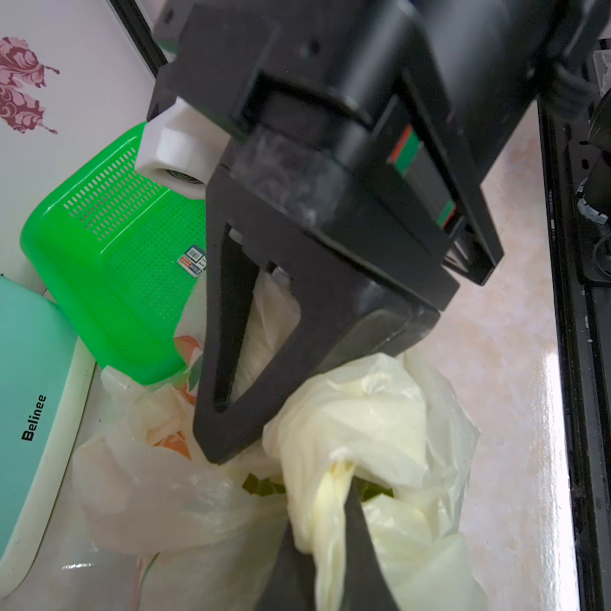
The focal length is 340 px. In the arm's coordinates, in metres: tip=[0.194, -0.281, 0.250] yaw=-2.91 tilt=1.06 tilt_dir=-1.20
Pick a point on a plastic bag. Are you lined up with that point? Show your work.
Plastic bag: pixel (384, 412)
Spot straight below the gripper: (321, 486)
Gap right in the image ≈ 0.020 m
Gap up in the image ≈ 0.013 m
Image right, in the arm's axes = (cos(yaw), sin(yaw)) = (cos(-2.91), sin(-2.91)) = (-0.973, -0.230)
Image up, in the arm's axes = (-sin(yaw), cos(yaw)) = (0.230, -0.973)
Move = gap right × image right + gap up × image up = 0.020 × (-0.973, -0.230) + 0.013 × (0.230, -0.973) = (-0.016, -0.017) m
Goal = tip + move = (0.194, -0.281) + (-0.016, -0.017) = (0.178, -0.298) m
Length of the move = √((-0.016)² + (-0.017)²) = 0.023 m
Lined up (within 0.02 m)? 0.023 ≥ 0.02, so no
